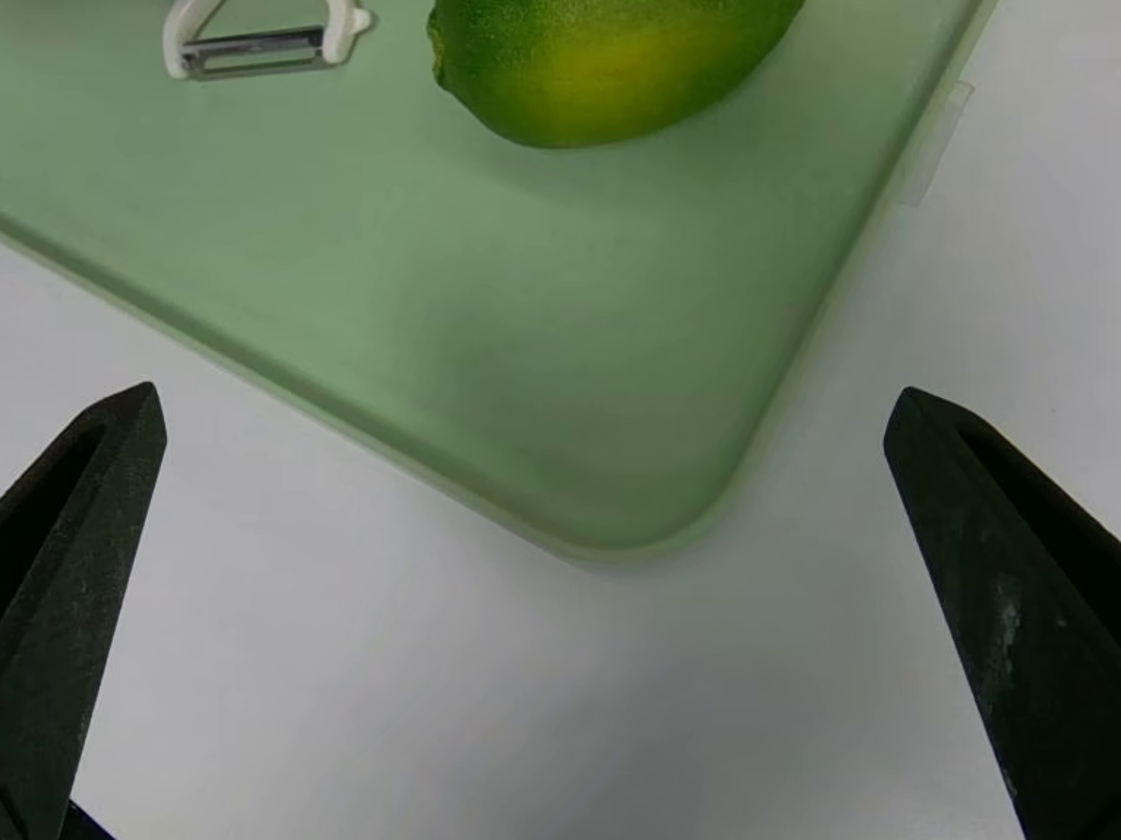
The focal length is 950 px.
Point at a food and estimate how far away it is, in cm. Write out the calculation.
Pixel: (603, 28)
Opposite edges: (430, 38), (780, 38)
Size in the image = 780 − 430 = 350 px
Real size ≈ 7.7 cm
Depth = focal length × real size ÷ size in the image = 950 × 7.7 ÷ 350 = 20.9 cm
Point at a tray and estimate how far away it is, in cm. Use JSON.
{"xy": [526, 310], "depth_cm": 25.2}
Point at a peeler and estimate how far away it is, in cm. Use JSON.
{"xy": [305, 47], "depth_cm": 28.6}
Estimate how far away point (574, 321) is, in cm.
24.6
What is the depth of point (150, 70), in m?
0.311
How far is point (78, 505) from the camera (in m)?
0.095
